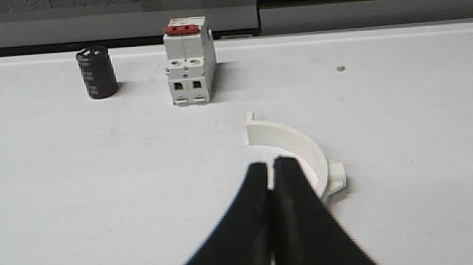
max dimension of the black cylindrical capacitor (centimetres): 5.2
